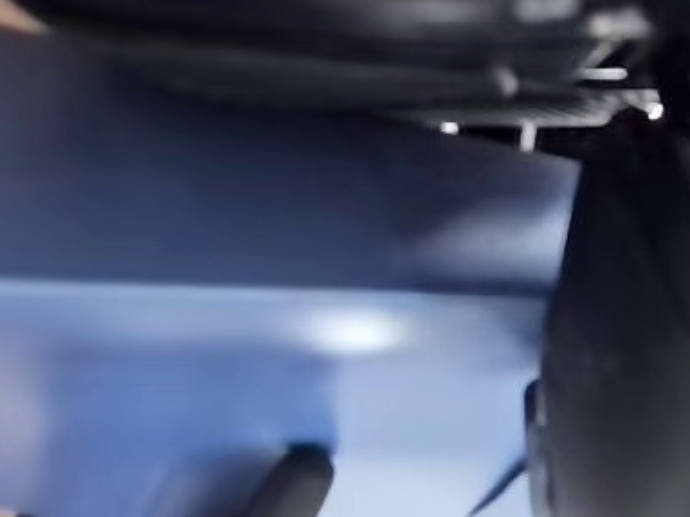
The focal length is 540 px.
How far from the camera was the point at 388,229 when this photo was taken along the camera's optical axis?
9.5 cm

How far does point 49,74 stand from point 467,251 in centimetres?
8.3

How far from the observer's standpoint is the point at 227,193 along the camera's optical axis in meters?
0.096

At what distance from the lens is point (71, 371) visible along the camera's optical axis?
0.365ft

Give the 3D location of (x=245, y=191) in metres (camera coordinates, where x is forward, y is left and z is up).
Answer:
(0.096, 0.017, 0.011)

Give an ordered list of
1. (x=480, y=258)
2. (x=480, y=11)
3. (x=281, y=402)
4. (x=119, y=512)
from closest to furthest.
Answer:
(x=480, y=11), (x=480, y=258), (x=281, y=402), (x=119, y=512)

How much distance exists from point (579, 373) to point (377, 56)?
1.79 inches

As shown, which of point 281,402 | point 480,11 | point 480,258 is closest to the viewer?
point 480,11

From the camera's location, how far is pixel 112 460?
0.141 metres

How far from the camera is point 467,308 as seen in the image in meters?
0.092

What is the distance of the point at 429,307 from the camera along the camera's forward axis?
0.304 feet

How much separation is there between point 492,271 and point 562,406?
3.0 cm

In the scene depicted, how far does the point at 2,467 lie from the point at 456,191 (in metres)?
0.123

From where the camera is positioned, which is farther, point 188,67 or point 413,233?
point 413,233

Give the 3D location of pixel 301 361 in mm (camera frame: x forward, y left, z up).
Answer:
(109, 8, -20)

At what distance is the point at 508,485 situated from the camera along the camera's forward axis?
152mm

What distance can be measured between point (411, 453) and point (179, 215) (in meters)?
0.085

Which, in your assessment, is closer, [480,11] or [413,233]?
[480,11]

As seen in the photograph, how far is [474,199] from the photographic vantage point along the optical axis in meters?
0.097

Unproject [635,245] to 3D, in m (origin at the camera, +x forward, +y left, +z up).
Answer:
(0.052, -0.030, 0.001)

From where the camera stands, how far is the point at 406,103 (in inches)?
2.81

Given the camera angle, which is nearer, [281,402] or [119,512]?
[281,402]
